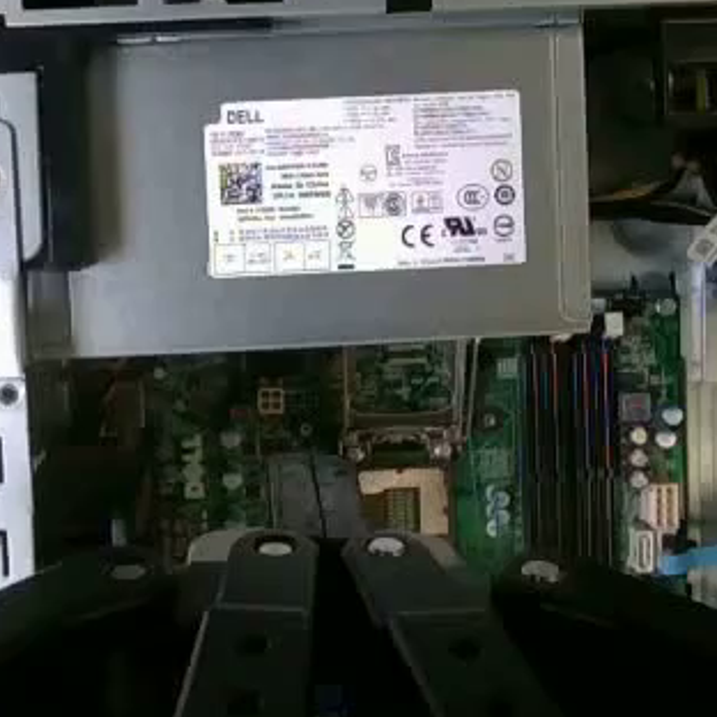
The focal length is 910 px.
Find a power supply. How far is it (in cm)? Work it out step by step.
Position in the image: (315, 191)
Edges: (92, 196), (583, 172)
Span in the image = √((583 − 92)² + (196 − 172)²) = 492 px
Physical span ≈ 12.1 cm
Distance = focal length × physical span / span in the image = 910 × 12.1 / 492 = 22.4 cm
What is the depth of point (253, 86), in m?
0.221
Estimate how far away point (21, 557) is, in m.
0.210
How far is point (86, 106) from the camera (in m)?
0.220
